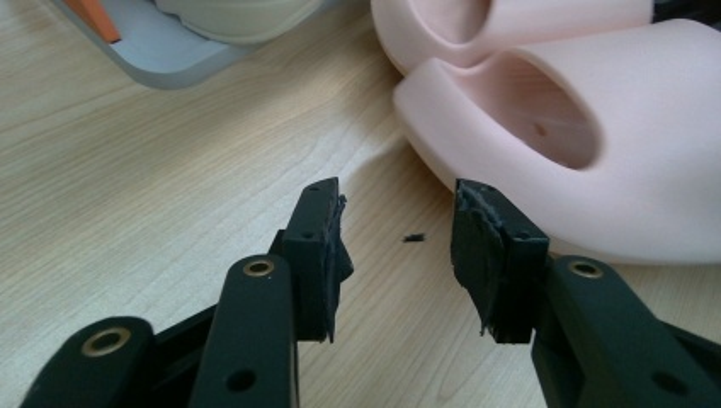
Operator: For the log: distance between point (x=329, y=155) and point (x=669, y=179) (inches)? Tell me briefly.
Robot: Approximately 6.0 inches.
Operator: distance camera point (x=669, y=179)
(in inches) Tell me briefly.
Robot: Estimated at 5.8 inches.
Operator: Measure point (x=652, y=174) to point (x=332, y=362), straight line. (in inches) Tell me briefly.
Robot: That's roughly 6.0 inches.
